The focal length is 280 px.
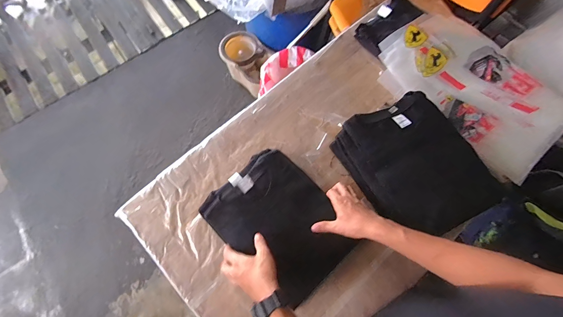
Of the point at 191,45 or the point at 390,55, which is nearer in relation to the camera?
the point at 390,55

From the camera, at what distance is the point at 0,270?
136.7cm

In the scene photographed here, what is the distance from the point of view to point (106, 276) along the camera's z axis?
56.50 inches

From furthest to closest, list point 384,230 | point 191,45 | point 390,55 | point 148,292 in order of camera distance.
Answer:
1. point 191,45
2. point 148,292
3. point 390,55
4. point 384,230

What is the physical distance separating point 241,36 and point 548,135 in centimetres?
138.6

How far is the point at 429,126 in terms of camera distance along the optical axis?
0.595 metres

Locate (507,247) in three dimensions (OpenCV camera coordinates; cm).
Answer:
(64.8, 25.4, 79.9)

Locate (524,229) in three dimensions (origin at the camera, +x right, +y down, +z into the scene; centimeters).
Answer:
(65.5, 19.1, 75.2)

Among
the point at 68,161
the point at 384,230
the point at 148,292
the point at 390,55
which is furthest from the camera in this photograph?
the point at 68,161

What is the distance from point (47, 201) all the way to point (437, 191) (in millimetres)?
1815

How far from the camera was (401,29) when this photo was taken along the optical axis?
2.440 feet

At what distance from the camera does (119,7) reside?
1965mm

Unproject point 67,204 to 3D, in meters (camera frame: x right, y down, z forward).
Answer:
(-1.123, 0.243, 1.513)

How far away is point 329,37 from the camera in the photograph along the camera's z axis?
128.2 centimetres

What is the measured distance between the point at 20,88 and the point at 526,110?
2491 millimetres

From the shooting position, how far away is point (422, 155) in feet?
1.885

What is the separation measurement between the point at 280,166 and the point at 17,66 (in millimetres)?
2152

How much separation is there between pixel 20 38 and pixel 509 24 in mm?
2741

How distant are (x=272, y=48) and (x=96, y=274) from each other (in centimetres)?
143.5

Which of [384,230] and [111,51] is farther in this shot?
[111,51]

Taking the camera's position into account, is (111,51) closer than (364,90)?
No

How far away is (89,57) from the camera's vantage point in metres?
1.858

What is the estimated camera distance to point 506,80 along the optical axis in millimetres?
747
